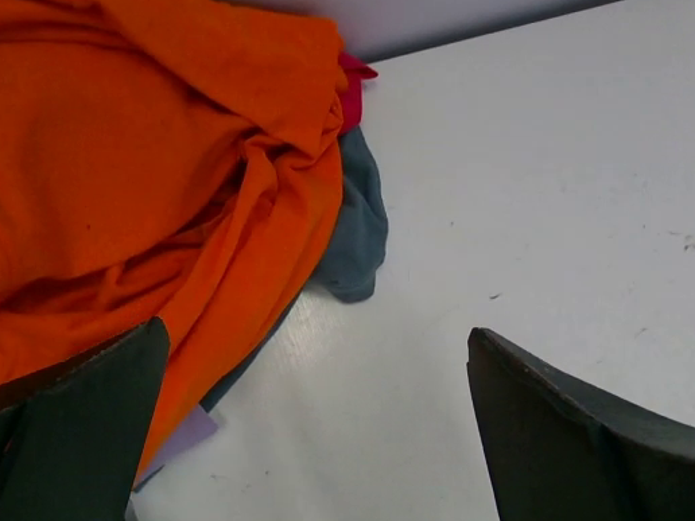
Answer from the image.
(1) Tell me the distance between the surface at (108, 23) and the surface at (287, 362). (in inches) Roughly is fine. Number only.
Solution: 10
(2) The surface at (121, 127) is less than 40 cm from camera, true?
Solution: Yep
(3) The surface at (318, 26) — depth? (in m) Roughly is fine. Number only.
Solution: 0.34
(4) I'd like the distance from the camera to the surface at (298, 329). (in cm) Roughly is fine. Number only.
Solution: 39
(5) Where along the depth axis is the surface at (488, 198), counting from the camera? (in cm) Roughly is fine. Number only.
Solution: 45
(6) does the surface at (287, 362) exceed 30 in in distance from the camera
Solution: Nope
